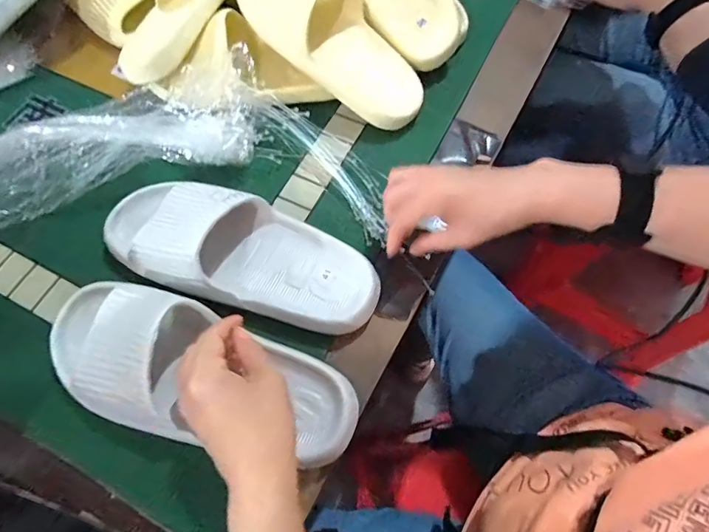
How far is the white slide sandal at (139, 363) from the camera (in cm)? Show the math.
Edges: (50, 331), (356, 425)
Real size ≈ 25.8 cm
Apparent size = √((356 − 50)² + (425 − 331)²) = 320 px
Focal length ≈ 420 px
Distance from the camera = focal length × real size ÷ apparent size = 420 × 25.8 ÷ 320 = 33.9 cm
